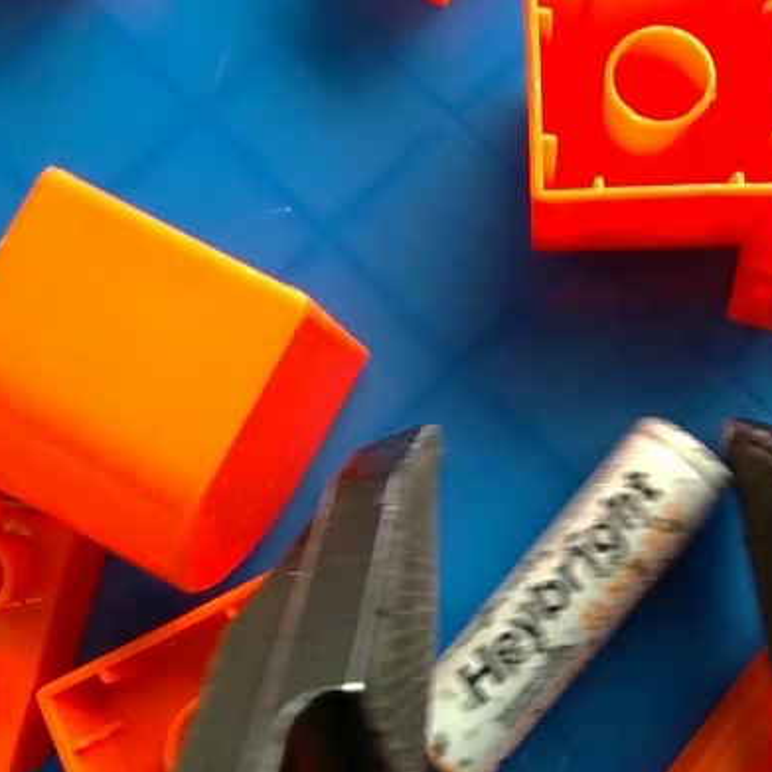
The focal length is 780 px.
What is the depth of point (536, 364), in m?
0.113
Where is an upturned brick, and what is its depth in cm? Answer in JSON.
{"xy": [666, 87], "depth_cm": 10.2}
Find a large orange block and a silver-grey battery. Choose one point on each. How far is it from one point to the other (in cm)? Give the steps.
Large orange block: at (123, 376), depth ~ 8.5 cm
Silver-grey battery: at (565, 622), depth ~ 9.3 cm
Difference across the image ~ 5.7 cm
Depth difference = 9.3 - 8.5 = 0.8 cm
Distance = sqrt(difference across the image**2 + depth difference**2) = sqrt(5.7**2 + 0.8**2) = 5.8 cm
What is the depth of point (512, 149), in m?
0.120
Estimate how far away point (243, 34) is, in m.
0.126
